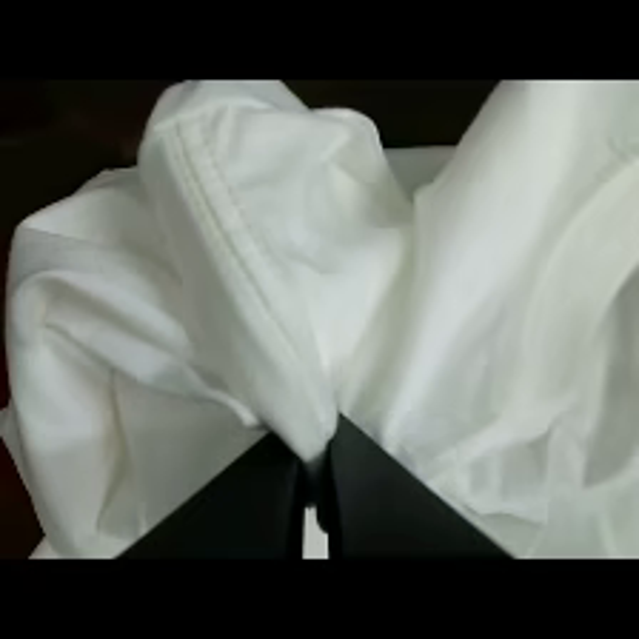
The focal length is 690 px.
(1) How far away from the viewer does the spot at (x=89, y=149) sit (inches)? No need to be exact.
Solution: 8 inches
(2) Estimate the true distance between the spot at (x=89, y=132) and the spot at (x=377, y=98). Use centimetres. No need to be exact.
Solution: 9 centimetres
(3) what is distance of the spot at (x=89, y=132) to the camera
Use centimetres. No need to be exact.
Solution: 19 centimetres
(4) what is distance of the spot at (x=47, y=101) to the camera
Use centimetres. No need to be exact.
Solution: 18 centimetres
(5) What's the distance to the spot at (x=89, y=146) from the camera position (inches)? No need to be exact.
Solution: 8 inches
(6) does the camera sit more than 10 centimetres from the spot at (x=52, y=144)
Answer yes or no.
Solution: yes
